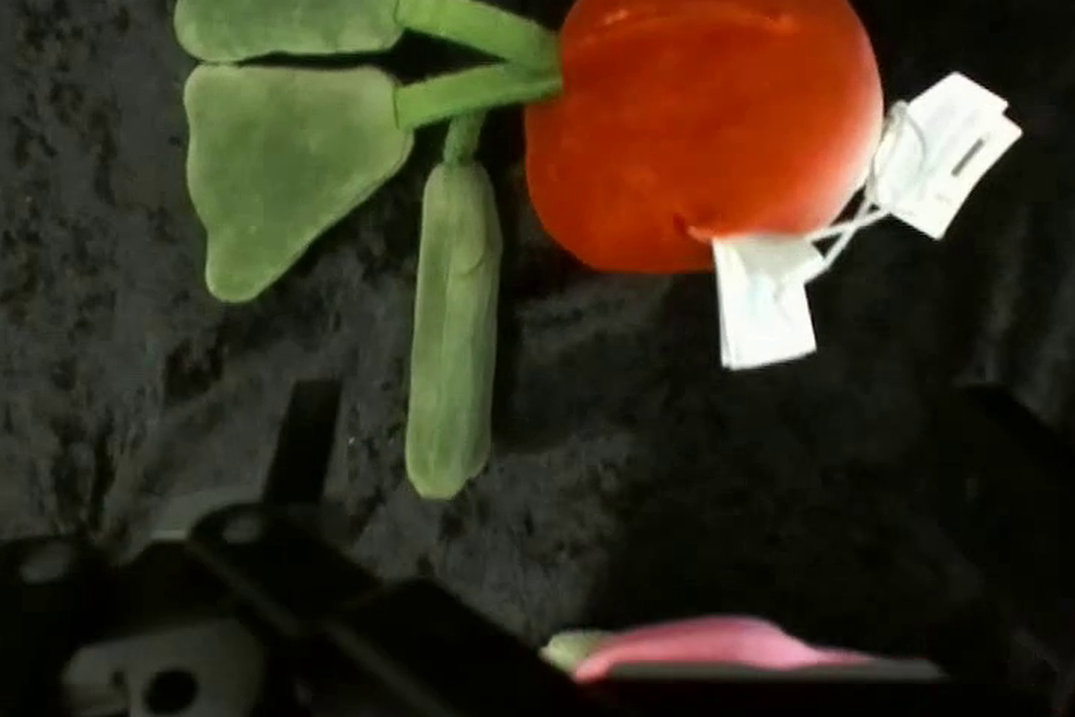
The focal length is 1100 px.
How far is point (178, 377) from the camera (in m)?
0.330
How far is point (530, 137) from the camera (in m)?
0.259
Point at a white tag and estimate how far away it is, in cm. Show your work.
Position in the image: (764, 267)
Opposite edges: (767, 237), (777, 361)
Size in pixels = sqrt((777 - 767)^2 + (361 - 237)^2) = 124 px
True size: about 2.6 cm
Depth = focal length * true size / size in pixels = 1100 * 2.6 / 124 = 23.1 cm
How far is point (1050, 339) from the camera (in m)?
0.281
